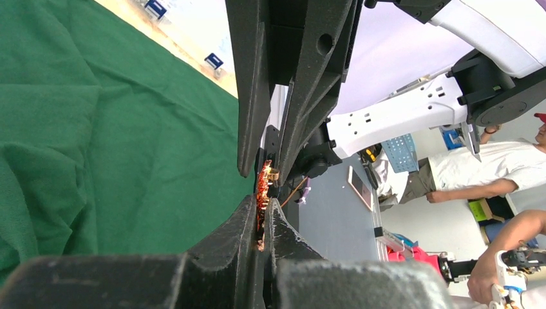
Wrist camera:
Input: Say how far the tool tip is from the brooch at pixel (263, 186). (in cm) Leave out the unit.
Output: 1.1
